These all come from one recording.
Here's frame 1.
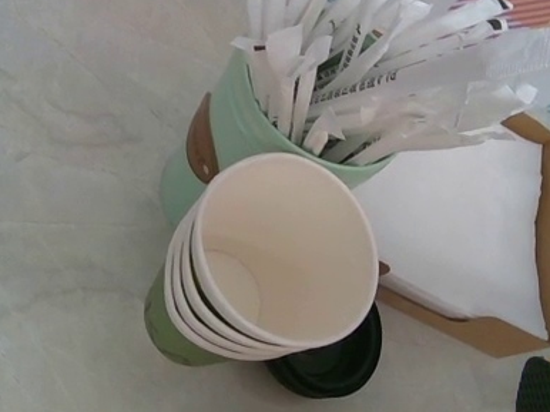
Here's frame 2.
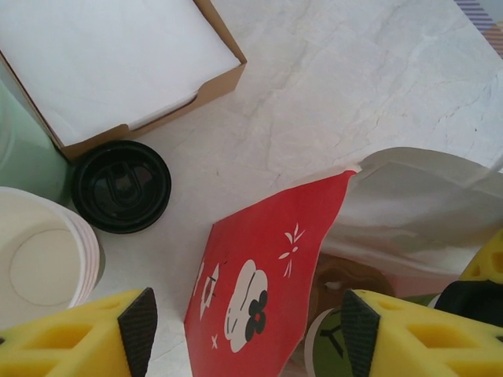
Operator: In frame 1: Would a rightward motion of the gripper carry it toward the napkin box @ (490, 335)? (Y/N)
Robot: Y
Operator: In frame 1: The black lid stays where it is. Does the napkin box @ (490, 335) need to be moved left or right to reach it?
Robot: left
